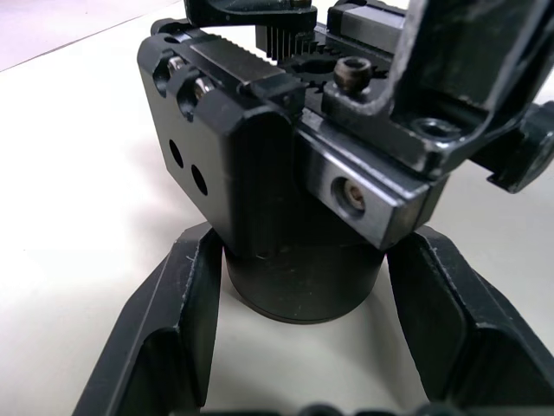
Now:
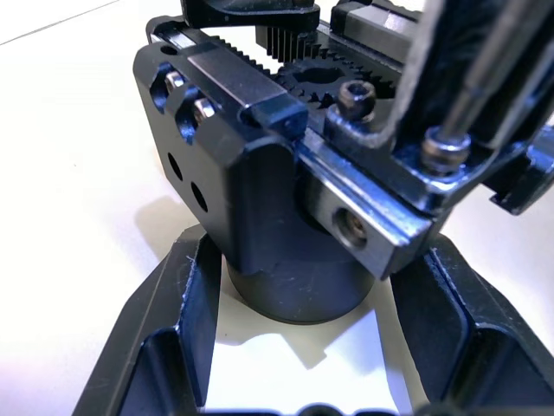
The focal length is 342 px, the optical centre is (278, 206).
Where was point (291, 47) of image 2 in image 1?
[289, 46]
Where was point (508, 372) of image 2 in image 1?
on the gripper
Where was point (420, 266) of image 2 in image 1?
on the gripper
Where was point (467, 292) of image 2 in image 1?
on the gripper
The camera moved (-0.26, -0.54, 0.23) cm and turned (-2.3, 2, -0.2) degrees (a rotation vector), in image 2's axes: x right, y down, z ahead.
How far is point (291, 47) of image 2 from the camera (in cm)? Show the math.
In image 1: (289, 46)
Lens distortion: small
With the camera's turn undone = (289, 46) rotated by (2.3, -2, 0.2) degrees = (278, 29)
Parallax in y = 29 − 47 = -18 px
Pixels from centre = 29 − 206 = -177 px
Depth = (focal length × move down − pixels from centre × move ahead) ÷ parallax = (342 × (-0.54) − (-177) × 0.23) ÷ (-18) = (-184.68 − (-40.71)) ÷ (-18) = -143.97 ÷ (-18) = 8.0 cm
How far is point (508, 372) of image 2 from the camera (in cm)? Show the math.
In image 1: it moves with the camera, so can't triangulate
Depth ≈ 5.8 cm
